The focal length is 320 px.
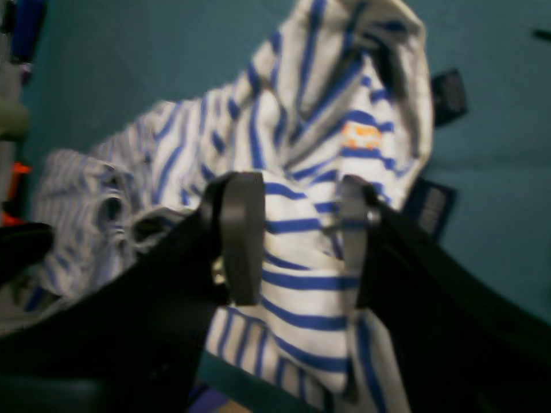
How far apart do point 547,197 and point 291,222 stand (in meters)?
0.103

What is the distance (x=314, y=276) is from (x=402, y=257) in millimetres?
71

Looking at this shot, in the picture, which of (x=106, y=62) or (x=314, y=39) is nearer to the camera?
(x=314, y=39)

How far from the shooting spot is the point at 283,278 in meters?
0.146

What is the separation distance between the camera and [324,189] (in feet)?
0.494

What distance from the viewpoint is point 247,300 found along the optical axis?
0.316 ft

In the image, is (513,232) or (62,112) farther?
(62,112)

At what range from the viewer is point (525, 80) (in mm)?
118

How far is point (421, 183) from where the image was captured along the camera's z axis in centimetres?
14.1

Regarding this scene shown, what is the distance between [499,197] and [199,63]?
232 mm

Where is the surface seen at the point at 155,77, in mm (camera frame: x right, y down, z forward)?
(-110, -119, 300)

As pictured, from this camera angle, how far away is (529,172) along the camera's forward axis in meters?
0.117

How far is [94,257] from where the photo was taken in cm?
32.4

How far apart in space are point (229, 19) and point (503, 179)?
213 millimetres

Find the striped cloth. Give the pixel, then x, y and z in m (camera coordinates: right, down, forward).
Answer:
(305, 144), at (0.016, -0.032, 0.160)

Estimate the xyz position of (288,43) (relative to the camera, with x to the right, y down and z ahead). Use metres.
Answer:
(0.006, -0.071, 0.137)

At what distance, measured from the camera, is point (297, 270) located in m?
0.144

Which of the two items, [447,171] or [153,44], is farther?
[153,44]
